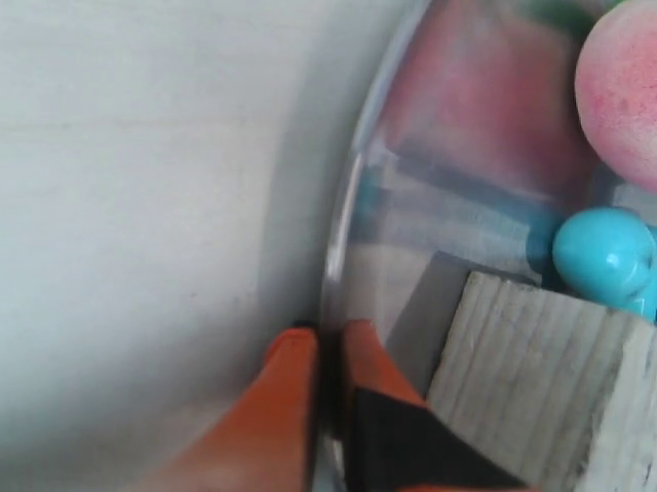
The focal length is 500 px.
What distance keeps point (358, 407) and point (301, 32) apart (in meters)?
0.084

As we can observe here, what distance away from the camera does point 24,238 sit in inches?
3.58

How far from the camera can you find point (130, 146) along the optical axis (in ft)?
0.326

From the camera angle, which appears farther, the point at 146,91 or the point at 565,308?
the point at 565,308

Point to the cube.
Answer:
(544, 379)

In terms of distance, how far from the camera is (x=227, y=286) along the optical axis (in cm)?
11.5

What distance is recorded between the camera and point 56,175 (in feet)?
0.304

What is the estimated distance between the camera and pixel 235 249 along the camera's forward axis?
0.379 ft

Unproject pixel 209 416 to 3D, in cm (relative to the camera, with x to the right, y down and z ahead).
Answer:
(-2.7, 4.4, 11.7)

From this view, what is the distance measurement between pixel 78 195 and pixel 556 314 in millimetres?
108

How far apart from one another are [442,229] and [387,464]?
0.283ft

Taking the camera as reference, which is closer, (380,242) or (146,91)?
(146,91)

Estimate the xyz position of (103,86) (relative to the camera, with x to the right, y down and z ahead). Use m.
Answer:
(-0.042, -0.026, 0.095)

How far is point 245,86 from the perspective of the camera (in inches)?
4.41

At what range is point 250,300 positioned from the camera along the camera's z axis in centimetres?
11.9

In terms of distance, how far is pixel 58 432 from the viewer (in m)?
0.099
